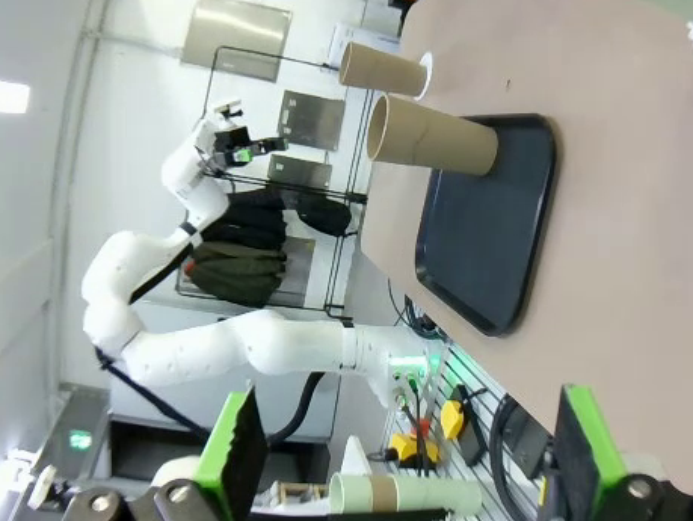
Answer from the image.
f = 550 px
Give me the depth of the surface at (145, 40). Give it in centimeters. Approx. 409.1 cm
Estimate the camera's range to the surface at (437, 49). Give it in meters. Approx. 0.968 m
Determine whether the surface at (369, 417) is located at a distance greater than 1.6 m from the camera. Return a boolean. True
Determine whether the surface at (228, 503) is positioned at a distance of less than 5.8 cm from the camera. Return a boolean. False
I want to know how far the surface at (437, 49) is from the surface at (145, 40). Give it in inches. Approx. 153.4 in
